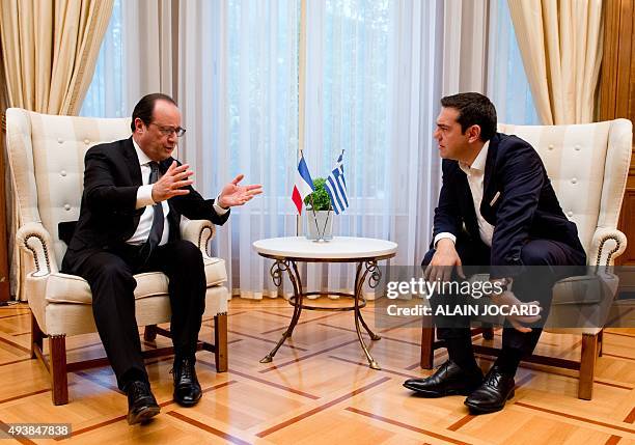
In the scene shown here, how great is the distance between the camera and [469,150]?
229 cm

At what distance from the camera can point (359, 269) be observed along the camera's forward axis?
2.68 meters

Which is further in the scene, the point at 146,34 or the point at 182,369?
the point at 146,34

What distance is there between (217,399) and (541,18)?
2849 millimetres

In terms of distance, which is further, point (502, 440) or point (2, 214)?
point (2, 214)

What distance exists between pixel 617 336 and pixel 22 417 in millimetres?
2787

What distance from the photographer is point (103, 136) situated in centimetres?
278

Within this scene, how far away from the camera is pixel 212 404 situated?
2.15 m

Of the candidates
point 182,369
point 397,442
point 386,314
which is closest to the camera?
point 397,442

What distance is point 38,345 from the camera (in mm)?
2604

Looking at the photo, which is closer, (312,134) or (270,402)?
(270,402)

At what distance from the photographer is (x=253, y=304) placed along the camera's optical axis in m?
3.89

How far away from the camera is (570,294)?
216 centimetres

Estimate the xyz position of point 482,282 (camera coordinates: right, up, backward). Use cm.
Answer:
(60, -22, -225)

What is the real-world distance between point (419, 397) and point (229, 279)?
2007 millimetres

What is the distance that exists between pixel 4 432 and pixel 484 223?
1771 millimetres

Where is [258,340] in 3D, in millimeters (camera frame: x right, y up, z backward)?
(-286, -577, -3023)

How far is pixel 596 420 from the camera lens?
6.64ft

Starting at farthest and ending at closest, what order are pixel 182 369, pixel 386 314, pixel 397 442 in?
pixel 386 314 > pixel 182 369 > pixel 397 442

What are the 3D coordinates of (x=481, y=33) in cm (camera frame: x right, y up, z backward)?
(101, 116, -380)

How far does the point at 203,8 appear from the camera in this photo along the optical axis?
386cm

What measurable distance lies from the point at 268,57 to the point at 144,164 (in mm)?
1693

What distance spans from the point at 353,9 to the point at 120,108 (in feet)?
5.18
